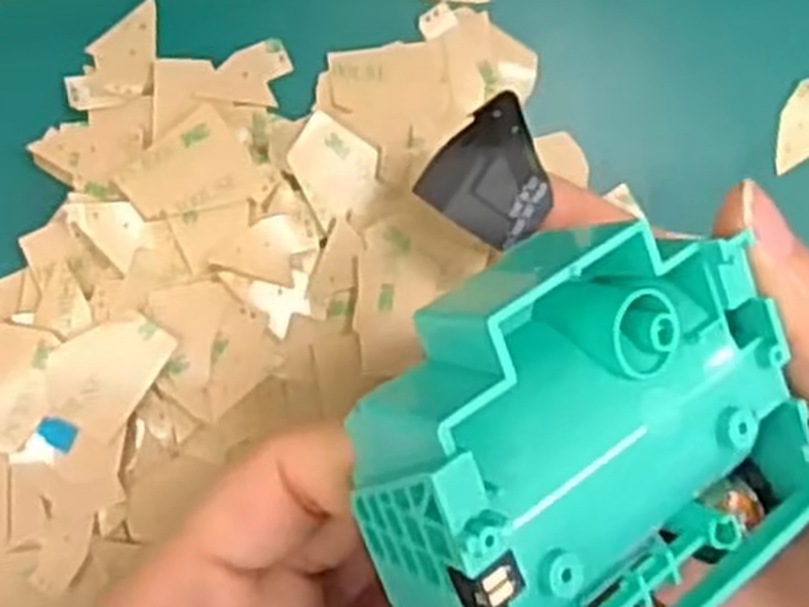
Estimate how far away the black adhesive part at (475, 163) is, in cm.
23.9
